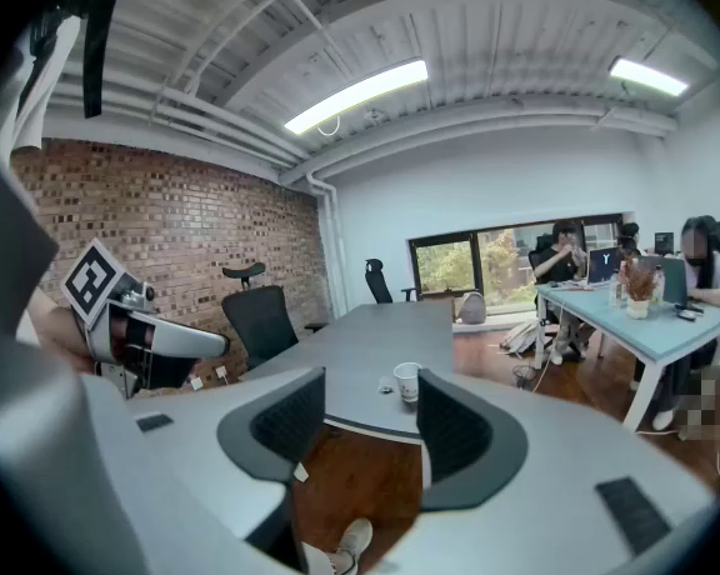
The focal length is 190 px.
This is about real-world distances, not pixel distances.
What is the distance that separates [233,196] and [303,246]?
1.121 meters

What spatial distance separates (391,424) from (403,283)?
7.466 feet

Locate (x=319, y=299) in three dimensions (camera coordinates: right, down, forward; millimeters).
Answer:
(-607, 180, 2800)

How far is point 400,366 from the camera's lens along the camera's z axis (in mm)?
504

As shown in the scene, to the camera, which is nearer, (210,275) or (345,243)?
(210,275)

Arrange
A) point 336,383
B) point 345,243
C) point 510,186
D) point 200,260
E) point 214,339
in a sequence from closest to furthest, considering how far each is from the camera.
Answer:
point 214,339
point 336,383
point 200,260
point 510,186
point 345,243

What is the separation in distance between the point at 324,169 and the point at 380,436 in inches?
102.67

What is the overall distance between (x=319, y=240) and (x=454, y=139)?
2423mm

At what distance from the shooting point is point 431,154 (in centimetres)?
201.9

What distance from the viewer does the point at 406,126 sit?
4.914 feet

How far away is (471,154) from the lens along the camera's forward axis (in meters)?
1.820

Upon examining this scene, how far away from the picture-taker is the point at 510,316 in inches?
81.52

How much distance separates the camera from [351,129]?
2.070 m

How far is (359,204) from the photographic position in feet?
8.438

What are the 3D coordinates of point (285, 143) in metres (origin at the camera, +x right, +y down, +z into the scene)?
(-0.863, -1.606, 1.730)

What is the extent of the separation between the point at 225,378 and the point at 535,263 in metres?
3.136

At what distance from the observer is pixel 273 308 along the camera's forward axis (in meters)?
1.396

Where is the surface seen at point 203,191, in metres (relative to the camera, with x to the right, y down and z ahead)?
(-1.474, -0.859, 1.361)

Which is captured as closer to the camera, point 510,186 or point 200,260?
point 200,260

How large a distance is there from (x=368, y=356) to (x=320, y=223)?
258.4 centimetres

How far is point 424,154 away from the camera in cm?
205.6

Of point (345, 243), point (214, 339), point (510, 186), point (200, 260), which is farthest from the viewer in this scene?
point (345, 243)

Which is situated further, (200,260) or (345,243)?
(345,243)
